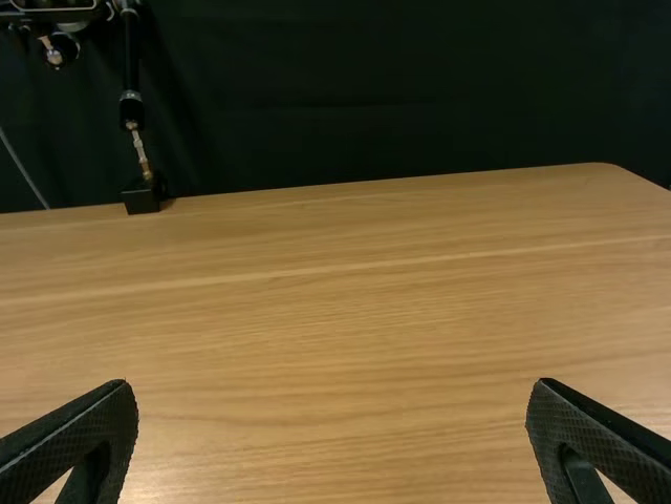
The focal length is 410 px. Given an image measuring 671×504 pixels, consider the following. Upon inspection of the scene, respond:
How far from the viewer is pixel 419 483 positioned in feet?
0.747

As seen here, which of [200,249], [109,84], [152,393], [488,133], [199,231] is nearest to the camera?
[152,393]

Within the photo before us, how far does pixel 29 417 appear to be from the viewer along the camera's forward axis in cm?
28.6

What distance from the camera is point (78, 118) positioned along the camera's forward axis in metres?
0.651

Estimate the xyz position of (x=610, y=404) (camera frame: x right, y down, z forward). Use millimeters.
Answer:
(184, 98, 262)

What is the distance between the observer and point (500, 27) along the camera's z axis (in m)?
0.612

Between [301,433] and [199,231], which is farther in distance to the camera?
[199,231]

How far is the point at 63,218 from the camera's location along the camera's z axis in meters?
0.579

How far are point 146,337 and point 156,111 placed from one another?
462 millimetres

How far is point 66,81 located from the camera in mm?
622

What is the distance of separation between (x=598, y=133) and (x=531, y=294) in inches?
19.49

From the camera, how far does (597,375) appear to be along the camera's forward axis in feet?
0.928

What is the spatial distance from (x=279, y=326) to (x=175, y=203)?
0.339 meters

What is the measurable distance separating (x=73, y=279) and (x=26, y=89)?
39.3cm

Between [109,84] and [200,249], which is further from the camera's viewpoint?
[109,84]

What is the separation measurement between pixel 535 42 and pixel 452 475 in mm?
648

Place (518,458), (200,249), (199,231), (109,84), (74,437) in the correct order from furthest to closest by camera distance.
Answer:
(109,84) → (199,231) → (200,249) → (518,458) → (74,437)

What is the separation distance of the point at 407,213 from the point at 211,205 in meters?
0.277

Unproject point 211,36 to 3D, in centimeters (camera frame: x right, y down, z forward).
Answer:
(-17.9, -33.2, 61.6)

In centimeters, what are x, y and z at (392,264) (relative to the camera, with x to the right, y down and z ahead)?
(6.6, 1.0, 42.2)

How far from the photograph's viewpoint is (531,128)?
687 millimetres

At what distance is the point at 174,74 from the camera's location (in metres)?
0.642

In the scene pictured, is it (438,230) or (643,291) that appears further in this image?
(438,230)
